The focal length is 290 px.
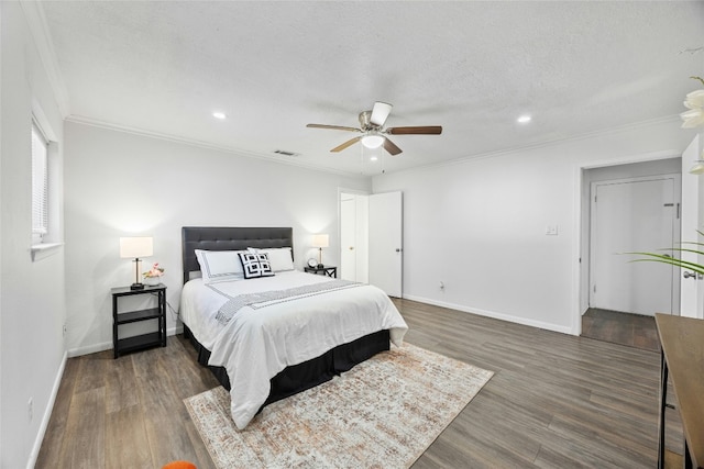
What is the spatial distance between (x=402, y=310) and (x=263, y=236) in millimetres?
2493

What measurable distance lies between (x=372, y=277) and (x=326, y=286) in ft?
9.86

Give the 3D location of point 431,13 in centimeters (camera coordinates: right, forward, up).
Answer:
(43, 158, 120)

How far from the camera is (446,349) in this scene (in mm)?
3182

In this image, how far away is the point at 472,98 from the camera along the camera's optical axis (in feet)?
8.38

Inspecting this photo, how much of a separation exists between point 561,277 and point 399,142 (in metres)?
2.70

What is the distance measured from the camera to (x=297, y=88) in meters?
2.38

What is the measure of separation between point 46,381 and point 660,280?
690 cm

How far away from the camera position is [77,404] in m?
2.16

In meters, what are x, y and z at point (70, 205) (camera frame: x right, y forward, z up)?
(-2.90, 3.00, 0.29)

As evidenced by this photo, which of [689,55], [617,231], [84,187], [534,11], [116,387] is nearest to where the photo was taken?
[534,11]

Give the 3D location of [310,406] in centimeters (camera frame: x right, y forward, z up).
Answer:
(-31, 217, -129)

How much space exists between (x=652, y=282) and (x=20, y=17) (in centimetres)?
693

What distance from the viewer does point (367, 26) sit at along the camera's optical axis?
1.67 metres

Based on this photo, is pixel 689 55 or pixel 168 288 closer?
pixel 689 55

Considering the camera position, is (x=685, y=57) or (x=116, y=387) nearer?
(x=685, y=57)

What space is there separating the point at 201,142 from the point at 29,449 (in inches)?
128

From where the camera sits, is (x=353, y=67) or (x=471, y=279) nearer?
(x=353, y=67)

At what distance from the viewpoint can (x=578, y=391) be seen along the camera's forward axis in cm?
237

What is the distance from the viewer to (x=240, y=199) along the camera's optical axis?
4.24m

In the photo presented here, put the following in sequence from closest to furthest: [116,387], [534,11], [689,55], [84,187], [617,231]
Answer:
[534,11] < [689,55] < [116,387] < [84,187] < [617,231]

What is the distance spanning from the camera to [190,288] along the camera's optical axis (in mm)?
3342

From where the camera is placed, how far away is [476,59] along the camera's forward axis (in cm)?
199
